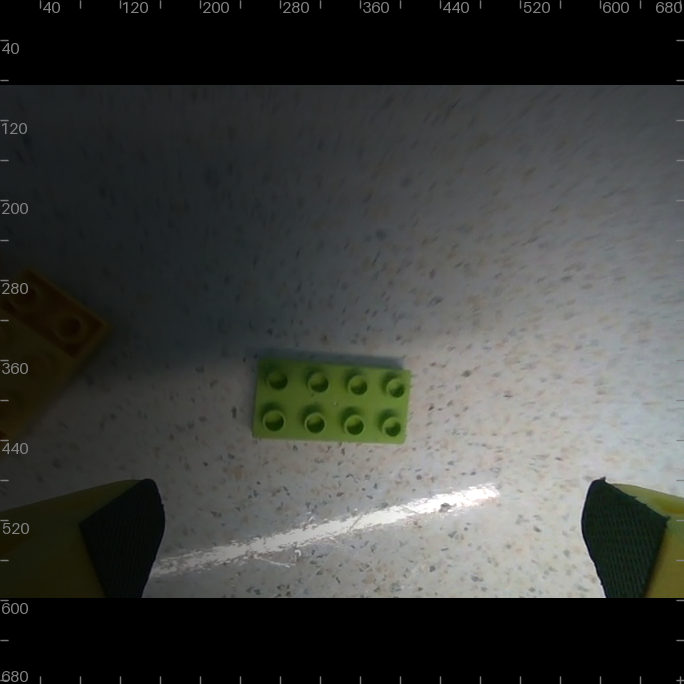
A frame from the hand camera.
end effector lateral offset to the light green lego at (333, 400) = Left 1.6 centimetres.
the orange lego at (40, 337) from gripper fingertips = 12.5 centimetres.
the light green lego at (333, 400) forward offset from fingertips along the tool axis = 8.3 centimetres.
